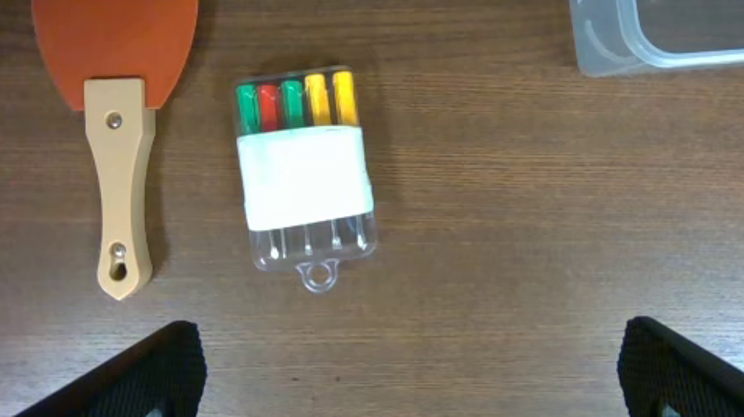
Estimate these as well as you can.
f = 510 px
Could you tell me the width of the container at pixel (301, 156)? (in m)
From the image, the width of the container at pixel (301, 156) is estimated at 0.068m.
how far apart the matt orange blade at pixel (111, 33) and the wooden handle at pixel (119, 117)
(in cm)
Straight-line distance, the matt orange blade at pixel (111, 33) to the wooden handle at pixel (119, 117): 4.9cm.
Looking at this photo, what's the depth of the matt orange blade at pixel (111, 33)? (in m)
The matt orange blade at pixel (111, 33) lies at roughly 0.294m from the camera.
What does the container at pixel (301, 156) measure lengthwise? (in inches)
The true length of the container at pixel (301, 156), not its pixel size, is 5.2in.
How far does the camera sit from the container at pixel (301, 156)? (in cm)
The container at pixel (301, 156) is at a depth of 28.0cm.
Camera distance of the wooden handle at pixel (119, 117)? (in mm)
From the viewpoint of this photo, the wooden handle at pixel (119, 117) is 294mm away.
